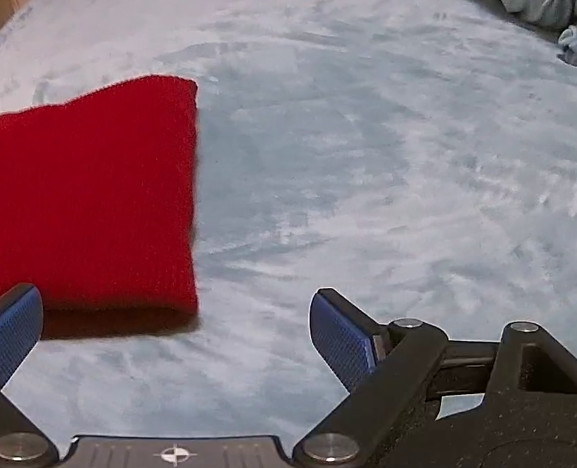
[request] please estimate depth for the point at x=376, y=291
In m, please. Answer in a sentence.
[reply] The point at x=376, y=291 appears at a camera distance of 0.407 m.
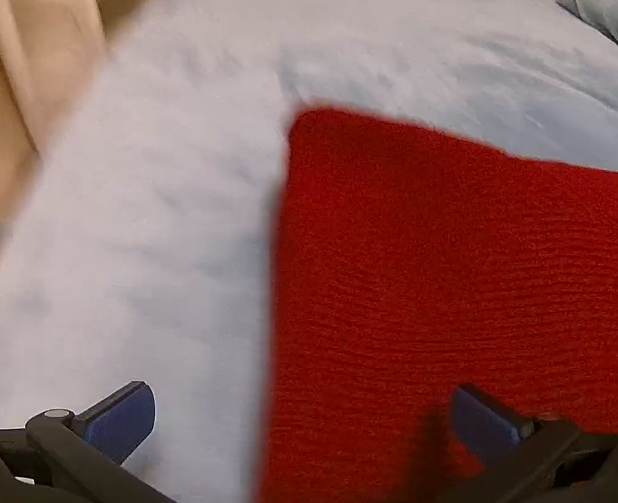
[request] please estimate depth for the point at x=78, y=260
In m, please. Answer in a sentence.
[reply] The point at x=78, y=260 appears at a camera distance of 0.287 m.
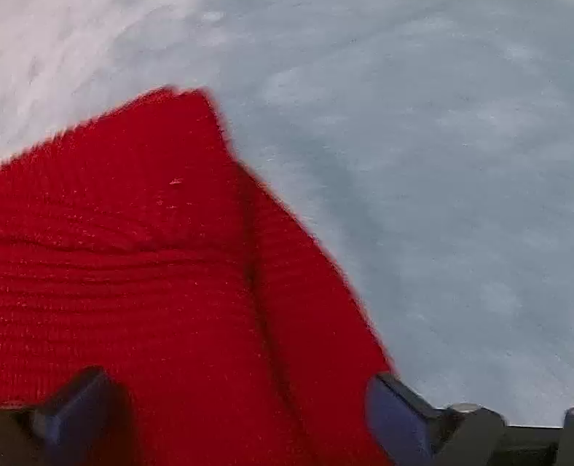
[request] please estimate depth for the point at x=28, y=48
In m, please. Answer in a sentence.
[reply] The point at x=28, y=48 appears at a camera distance of 0.467 m.
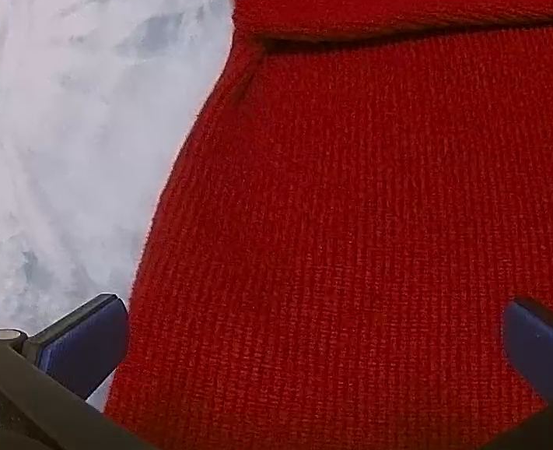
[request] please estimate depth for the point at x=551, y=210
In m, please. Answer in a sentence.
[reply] The point at x=551, y=210 appears at a camera distance of 0.298 m.
